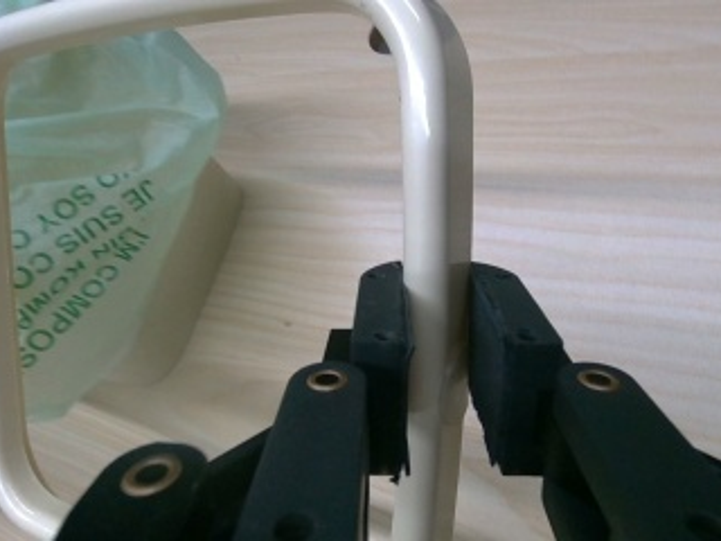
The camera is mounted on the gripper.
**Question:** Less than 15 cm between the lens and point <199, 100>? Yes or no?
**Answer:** No

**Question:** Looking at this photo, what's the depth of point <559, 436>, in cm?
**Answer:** 7.0 cm

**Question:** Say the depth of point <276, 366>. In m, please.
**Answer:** 0.255 m

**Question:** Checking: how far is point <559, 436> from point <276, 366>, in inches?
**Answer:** 7.9 in

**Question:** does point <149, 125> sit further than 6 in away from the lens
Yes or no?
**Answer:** Yes

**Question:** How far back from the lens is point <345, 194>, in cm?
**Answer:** 28.7 cm

